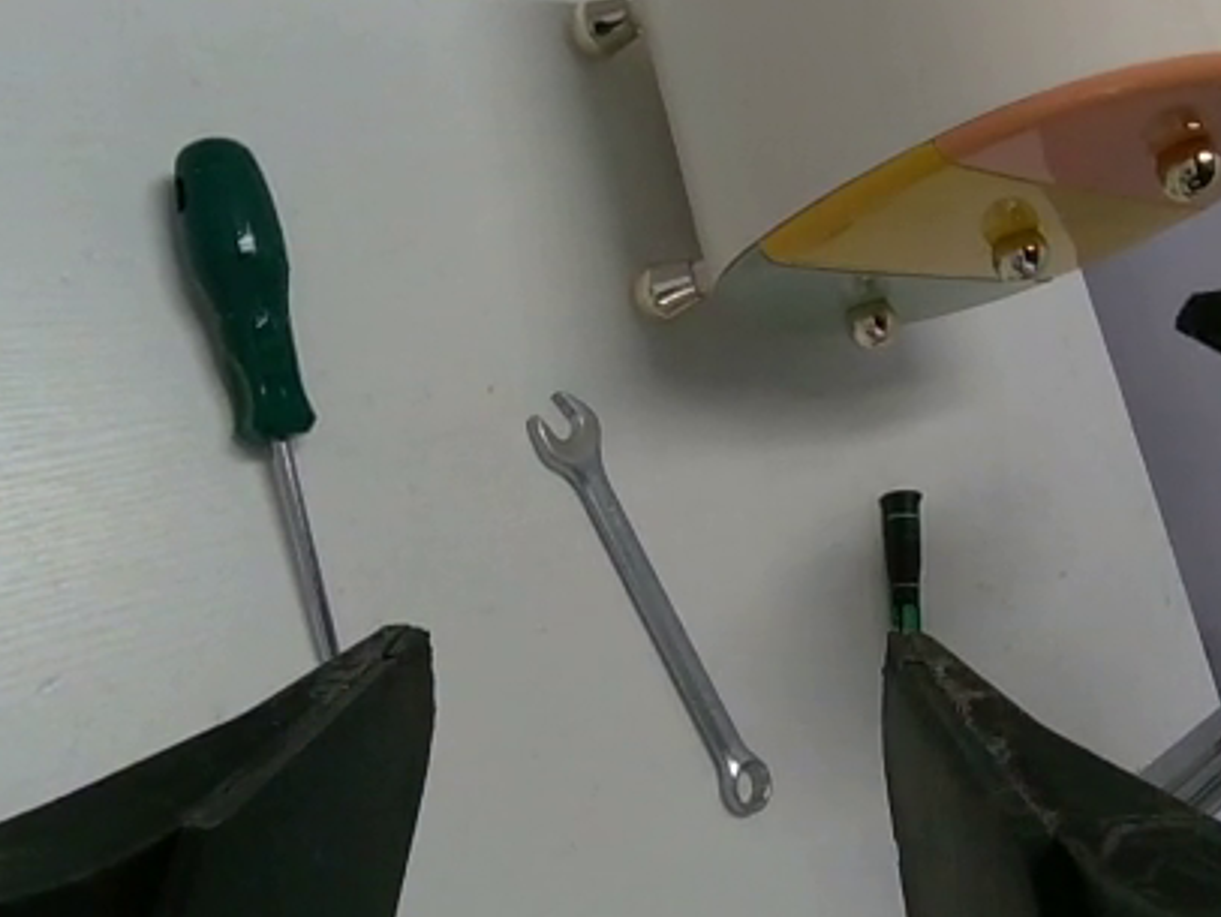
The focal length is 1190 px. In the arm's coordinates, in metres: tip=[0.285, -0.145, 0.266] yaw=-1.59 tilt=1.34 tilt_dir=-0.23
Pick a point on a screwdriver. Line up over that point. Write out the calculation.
Screwdriver: pixel (227, 220)
Spot straight below the gripper: (67, 824)
Gap right in the image ≈ 0.003 m
Gap up in the image ≈ 0.183 m
Image right, in the arm's axes = (cos(yaw), sin(yaw)) = (cos(-1.59), sin(-1.59)) = (-0.019, -1.000)
Image up, in the arm's axes = (-sin(yaw), cos(yaw)) = (1.000, -0.019)
Move = gap right × image right + gap up × image up = 0.003 × (-0.019, -1.000) + 0.183 × (1.000, -0.019) = (0.183, -0.006) m
New position = tip + move = (0.285, -0.145) + (0.183, -0.006) = (0.468, -0.151) m
Length of the move = √(0.183² + (-0.006)²) = 0.183 m
Lined up to begin with (within 0.02 m)? 0.183 ≥ 0.02, so no
